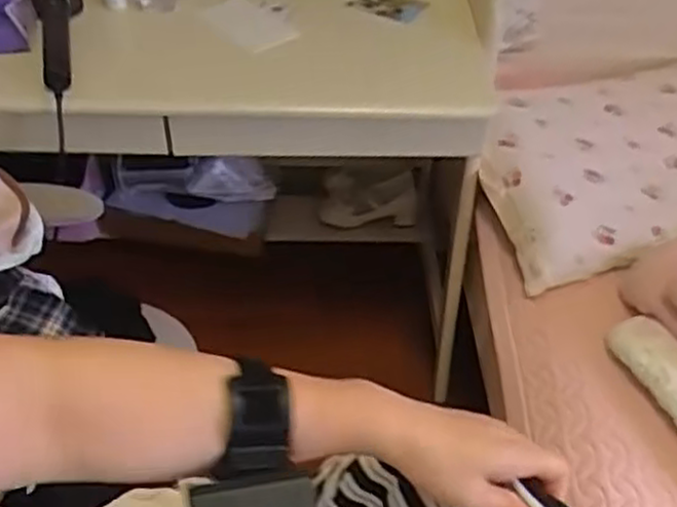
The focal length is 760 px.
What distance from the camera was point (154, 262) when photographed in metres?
1.676

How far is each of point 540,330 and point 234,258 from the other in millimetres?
764

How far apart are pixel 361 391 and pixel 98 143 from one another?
79.6cm

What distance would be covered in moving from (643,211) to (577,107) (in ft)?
0.788

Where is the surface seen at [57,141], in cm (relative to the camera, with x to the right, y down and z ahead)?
(-40.1, -15.9, 109.6)

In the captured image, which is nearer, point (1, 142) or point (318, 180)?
point (1, 142)

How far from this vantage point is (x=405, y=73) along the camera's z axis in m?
1.300

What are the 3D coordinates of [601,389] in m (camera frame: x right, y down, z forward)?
(0.364, 0.189, 1.051)

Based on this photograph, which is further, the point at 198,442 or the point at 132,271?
the point at 132,271

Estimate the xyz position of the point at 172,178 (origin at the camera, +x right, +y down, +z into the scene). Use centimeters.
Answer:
(-34.1, -15.3, 157.3)

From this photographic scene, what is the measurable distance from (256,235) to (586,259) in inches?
29.50

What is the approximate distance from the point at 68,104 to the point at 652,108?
3.183ft

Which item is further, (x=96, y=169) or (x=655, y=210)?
(x=96, y=169)

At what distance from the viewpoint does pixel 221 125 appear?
3.483ft

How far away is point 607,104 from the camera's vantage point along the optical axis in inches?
53.60

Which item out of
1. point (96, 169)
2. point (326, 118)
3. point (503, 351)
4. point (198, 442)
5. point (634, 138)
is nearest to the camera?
point (198, 442)

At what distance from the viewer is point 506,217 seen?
1.246 m

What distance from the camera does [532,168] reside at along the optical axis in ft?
4.080

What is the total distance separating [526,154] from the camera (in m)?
1.251

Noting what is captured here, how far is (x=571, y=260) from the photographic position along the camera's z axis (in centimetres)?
118.0

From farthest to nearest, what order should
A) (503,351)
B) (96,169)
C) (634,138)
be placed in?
(96,169)
(634,138)
(503,351)

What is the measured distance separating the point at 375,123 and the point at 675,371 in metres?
0.519

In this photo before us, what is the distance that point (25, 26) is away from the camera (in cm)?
111.3
